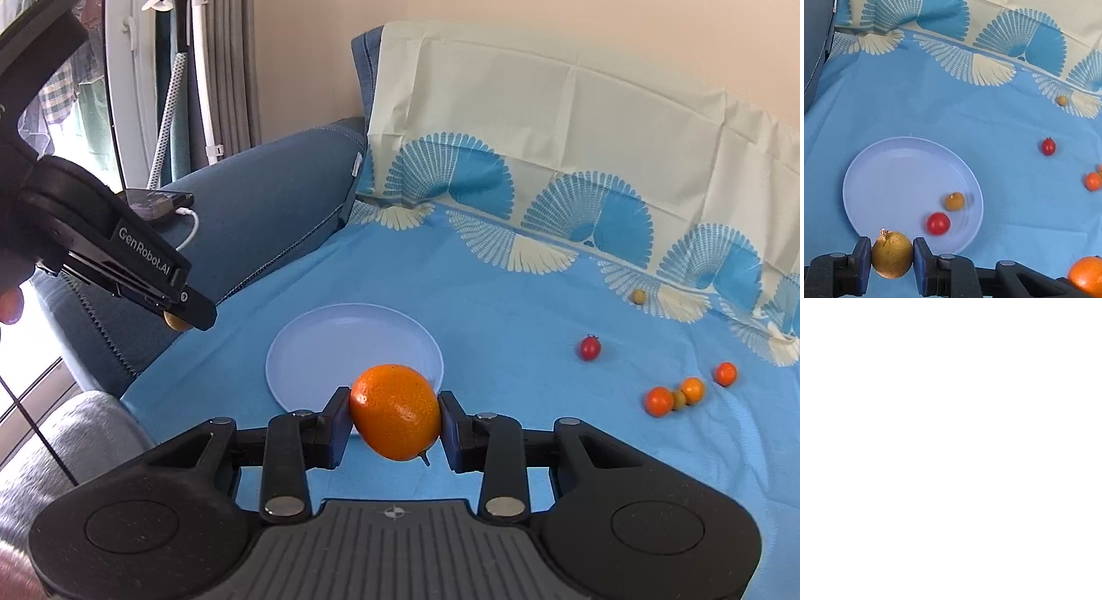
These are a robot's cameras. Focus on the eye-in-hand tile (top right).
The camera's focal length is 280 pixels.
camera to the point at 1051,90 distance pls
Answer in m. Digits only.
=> 0.667
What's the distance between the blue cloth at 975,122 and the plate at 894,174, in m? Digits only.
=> 0.200
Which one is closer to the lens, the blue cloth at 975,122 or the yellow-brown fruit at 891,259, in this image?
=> yellow-brown fruit
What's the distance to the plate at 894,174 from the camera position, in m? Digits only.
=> 0.375
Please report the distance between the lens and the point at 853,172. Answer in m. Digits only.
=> 0.343
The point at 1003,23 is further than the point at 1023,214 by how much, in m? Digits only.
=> 0.197
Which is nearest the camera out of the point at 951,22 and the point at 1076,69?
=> point at 951,22
